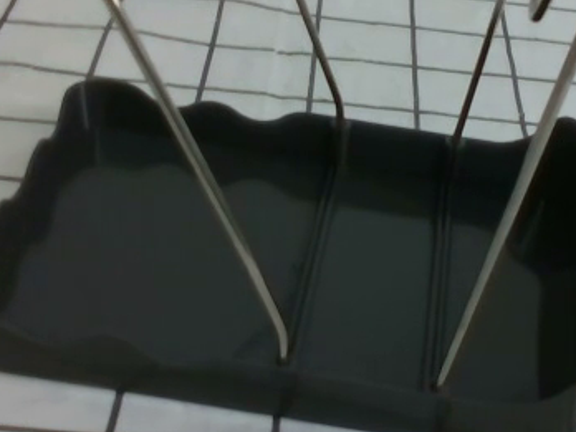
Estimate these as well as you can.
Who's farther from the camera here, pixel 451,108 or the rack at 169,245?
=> Pixel 451,108.
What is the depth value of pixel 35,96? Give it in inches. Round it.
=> 18in.
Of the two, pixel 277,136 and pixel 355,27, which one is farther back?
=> Pixel 355,27.
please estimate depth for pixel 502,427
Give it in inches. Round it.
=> 12in.
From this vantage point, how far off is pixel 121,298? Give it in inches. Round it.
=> 14in.
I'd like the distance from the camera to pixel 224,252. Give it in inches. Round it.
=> 15in.
